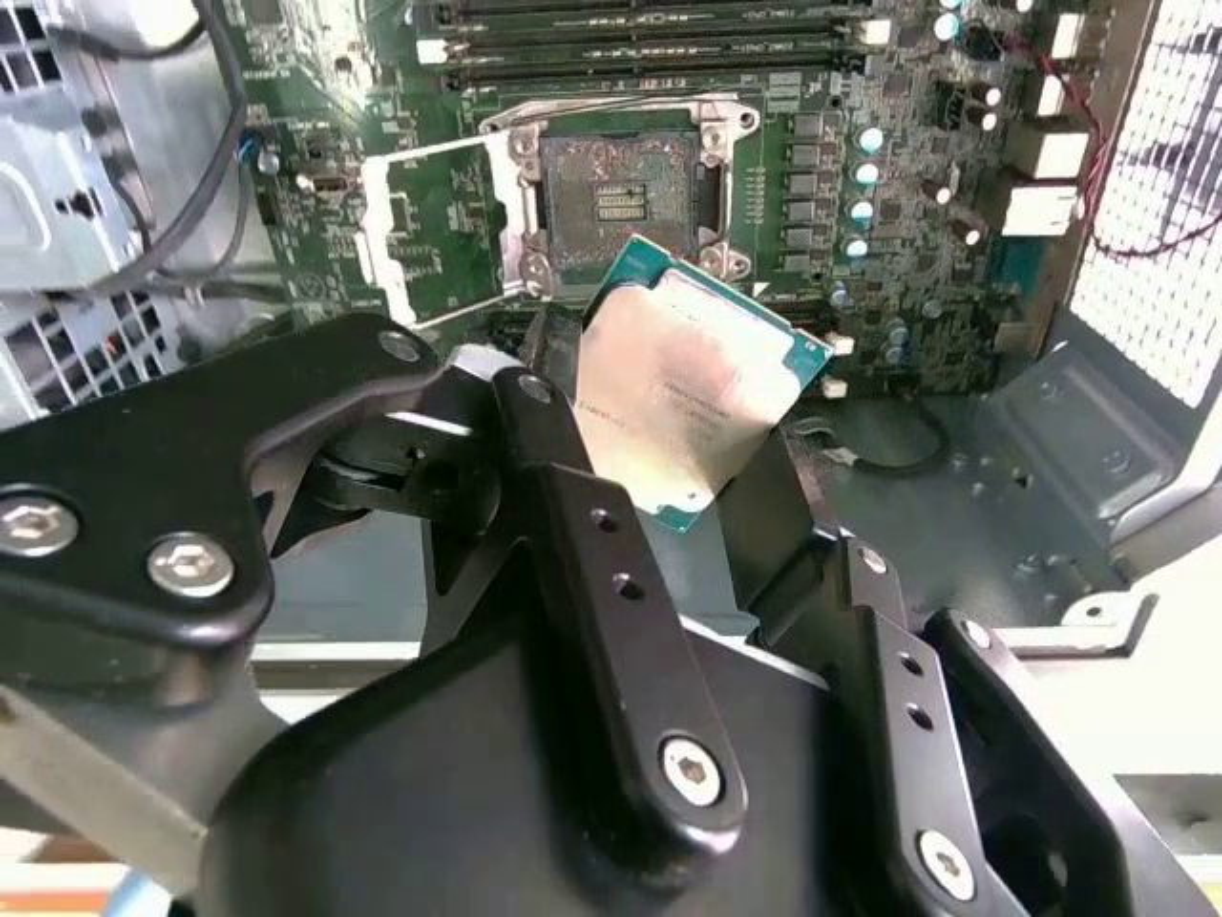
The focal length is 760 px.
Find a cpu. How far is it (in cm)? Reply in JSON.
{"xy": [678, 383], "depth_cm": 14.3}
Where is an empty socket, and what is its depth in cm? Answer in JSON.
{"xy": [611, 191], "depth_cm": 29.0}
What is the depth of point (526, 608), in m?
0.08
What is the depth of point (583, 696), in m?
0.07
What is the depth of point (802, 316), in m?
0.32
